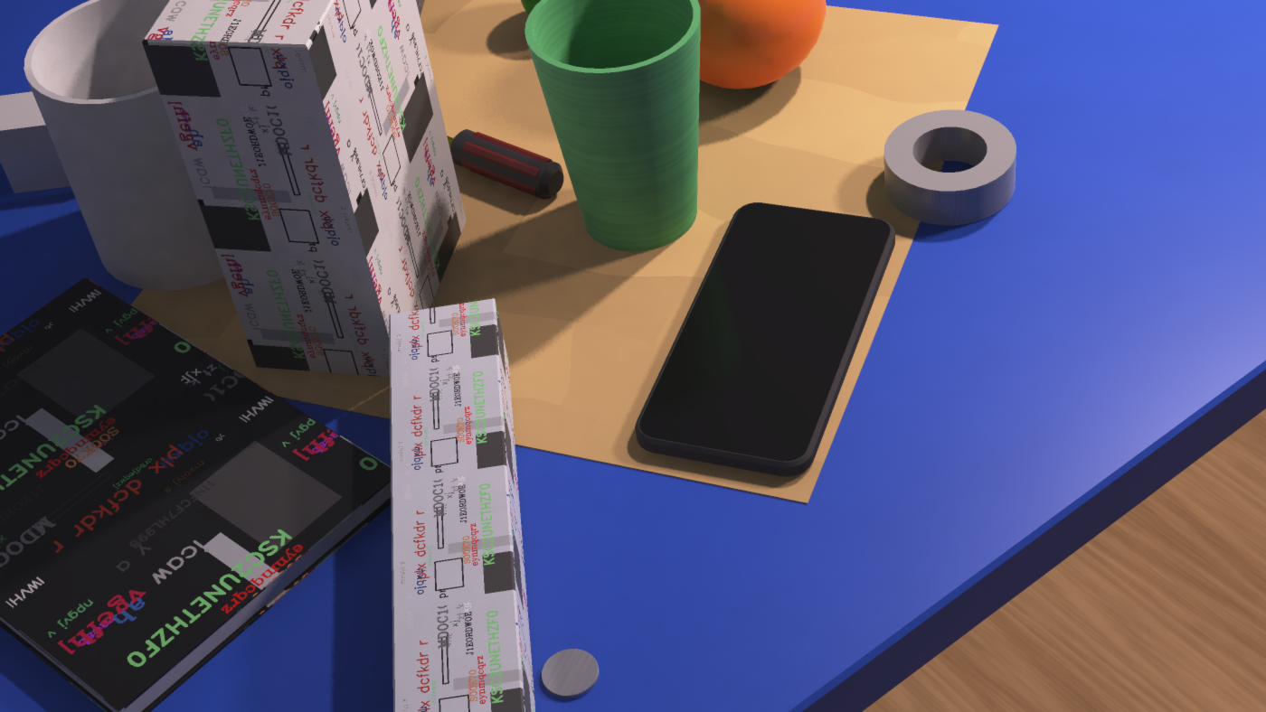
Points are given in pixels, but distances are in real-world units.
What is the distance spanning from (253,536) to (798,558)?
205mm

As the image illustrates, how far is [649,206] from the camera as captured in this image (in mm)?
812

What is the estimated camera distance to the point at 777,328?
0.78 m

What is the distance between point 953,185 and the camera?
2.659 ft

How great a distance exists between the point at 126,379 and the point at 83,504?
0.07 meters

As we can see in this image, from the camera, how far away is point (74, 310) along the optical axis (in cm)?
83.1

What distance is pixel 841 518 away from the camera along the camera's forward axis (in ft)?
2.33

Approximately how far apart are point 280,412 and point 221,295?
0.10 meters

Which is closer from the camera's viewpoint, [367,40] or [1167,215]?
[367,40]

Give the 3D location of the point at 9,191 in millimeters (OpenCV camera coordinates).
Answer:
(-299, -79, 918)

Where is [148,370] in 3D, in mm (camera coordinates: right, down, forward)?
(-202, 6, 797)

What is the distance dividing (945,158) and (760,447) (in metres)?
0.20

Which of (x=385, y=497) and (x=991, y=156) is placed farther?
(x=991, y=156)

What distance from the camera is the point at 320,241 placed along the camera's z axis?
744 millimetres

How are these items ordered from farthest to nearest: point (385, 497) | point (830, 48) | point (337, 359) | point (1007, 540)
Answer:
point (830, 48) → point (337, 359) → point (385, 497) → point (1007, 540)

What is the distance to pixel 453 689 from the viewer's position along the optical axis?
63.0 cm

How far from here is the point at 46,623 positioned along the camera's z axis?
2.310ft

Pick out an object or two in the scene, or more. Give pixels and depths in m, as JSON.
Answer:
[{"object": "phone", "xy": [768, 340], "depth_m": 0.772}, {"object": "box", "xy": [313, 167], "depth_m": 0.717}]
